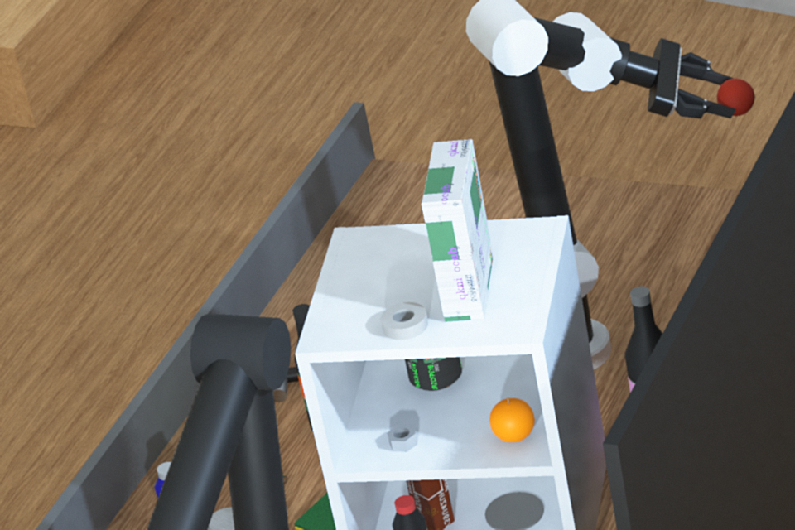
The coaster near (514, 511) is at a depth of 15ft.
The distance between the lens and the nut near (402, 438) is 14ft.
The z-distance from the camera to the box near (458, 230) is 14ft.
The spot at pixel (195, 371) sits 14ft from the camera.
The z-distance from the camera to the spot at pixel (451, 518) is 15ft.
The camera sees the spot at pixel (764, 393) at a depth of 14ft.
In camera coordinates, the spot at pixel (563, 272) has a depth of 14ft.
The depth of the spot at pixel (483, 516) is 15ft.
